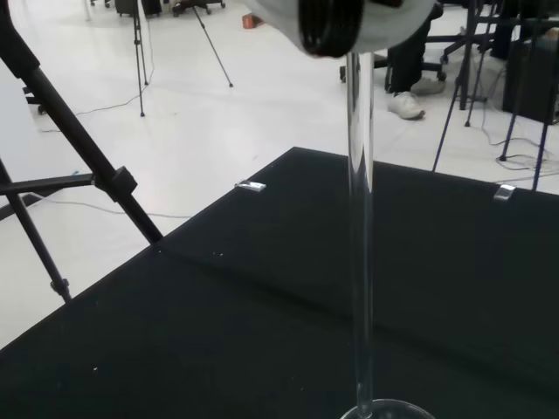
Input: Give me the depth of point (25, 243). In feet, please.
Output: 7.2 ft.
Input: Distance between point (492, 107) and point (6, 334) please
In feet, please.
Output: 8.5 ft.
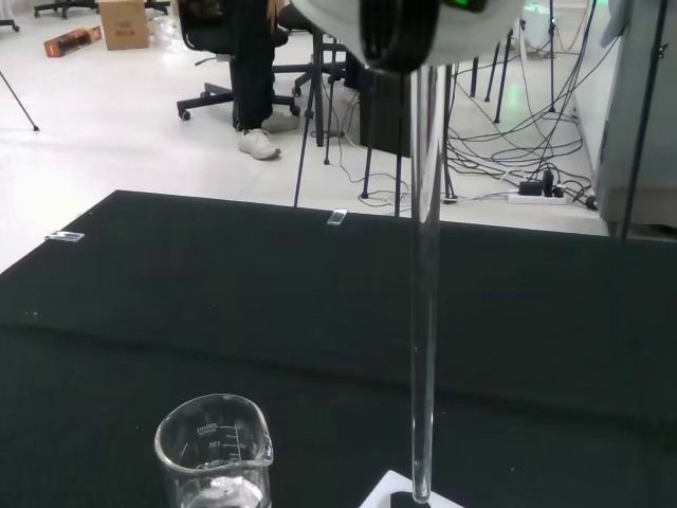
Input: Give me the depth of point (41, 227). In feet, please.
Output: 8.3 ft.
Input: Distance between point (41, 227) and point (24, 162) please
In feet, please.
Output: 2.4 ft.
